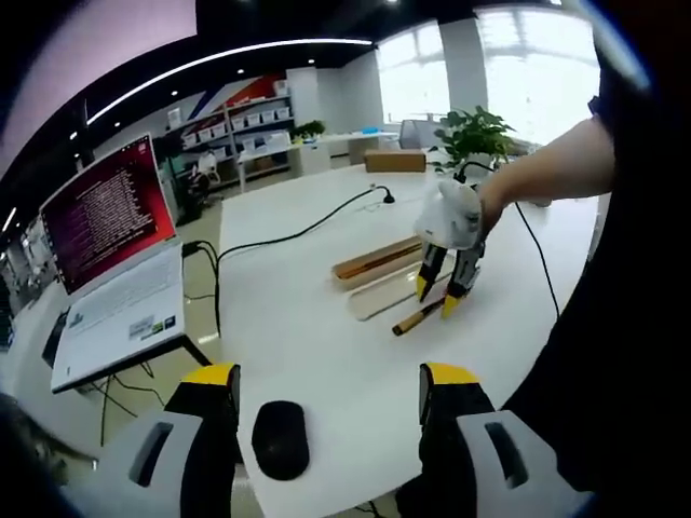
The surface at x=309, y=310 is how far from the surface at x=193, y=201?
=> 377.2 cm
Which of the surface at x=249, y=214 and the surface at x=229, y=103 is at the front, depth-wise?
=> the surface at x=249, y=214
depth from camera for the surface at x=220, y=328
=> 35.7 cm
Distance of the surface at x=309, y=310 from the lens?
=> 37.1 cm
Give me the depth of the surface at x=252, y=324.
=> 35.7 cm
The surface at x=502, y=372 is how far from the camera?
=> 21.9 cm
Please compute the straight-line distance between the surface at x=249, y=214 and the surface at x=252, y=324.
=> 56.4 cm
